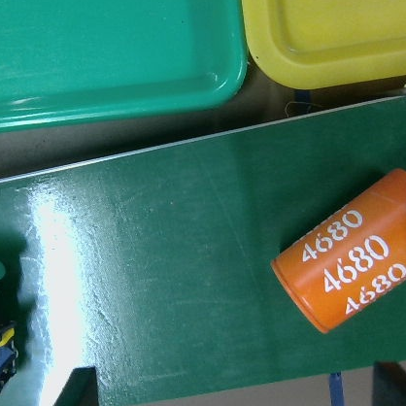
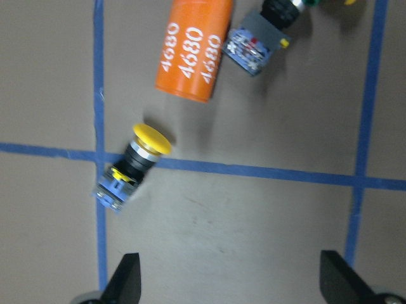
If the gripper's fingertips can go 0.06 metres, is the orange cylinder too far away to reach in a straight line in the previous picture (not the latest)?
Yes.
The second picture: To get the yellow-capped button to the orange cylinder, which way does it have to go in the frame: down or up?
up
